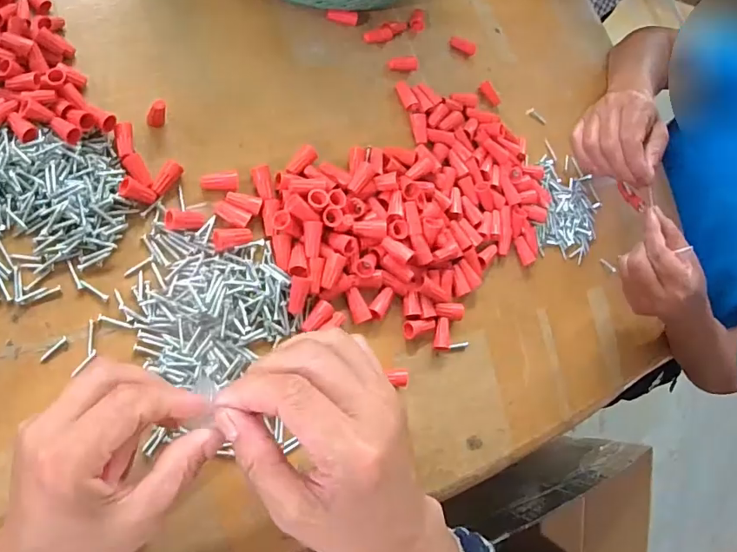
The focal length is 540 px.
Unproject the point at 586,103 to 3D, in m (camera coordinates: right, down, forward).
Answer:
(0.241, -0.180, 0.516)

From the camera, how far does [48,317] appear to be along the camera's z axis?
26.0 centimetres

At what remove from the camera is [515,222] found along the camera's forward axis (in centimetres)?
41.8

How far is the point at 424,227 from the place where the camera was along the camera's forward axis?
1.182ft

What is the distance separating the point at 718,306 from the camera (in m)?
0.54

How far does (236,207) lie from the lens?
1.035 ft

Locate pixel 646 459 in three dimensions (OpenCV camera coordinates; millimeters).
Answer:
(546, 316, 868)

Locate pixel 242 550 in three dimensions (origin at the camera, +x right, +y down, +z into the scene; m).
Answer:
(-0.069, 0.166, 0.287)

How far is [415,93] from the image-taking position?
0.40m

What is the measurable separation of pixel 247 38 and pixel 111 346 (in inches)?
9.16

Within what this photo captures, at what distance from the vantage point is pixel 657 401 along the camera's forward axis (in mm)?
1557

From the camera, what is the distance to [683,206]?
0.56 meters

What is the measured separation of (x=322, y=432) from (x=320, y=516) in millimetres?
42

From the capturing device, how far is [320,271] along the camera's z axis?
327 mm
